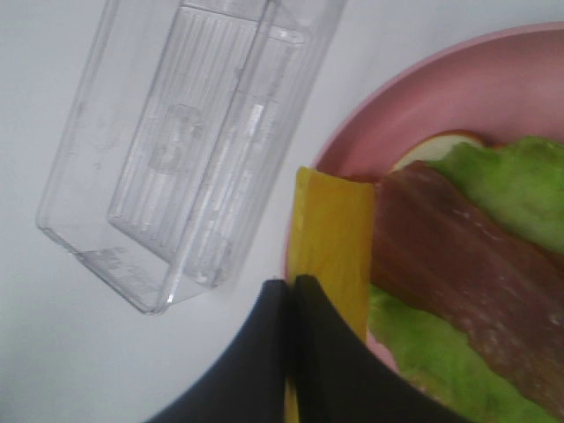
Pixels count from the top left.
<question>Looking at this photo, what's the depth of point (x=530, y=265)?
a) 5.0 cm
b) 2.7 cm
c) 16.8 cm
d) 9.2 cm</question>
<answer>c) 16.8 cm</answer>
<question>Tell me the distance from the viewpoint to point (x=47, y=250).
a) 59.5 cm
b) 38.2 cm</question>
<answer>b) 38.2 cm</answer>
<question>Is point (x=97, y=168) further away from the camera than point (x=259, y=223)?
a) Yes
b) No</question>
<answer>a) Yes</answer>
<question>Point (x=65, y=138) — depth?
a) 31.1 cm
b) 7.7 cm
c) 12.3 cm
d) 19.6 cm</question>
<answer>a) 31.1 cm</answer>
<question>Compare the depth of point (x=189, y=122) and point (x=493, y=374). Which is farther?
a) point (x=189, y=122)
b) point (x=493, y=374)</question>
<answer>a) point (x=189, y=122)</answer>
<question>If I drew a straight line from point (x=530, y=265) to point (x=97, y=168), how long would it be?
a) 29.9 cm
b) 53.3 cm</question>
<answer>a) 29.9 cm</answer>
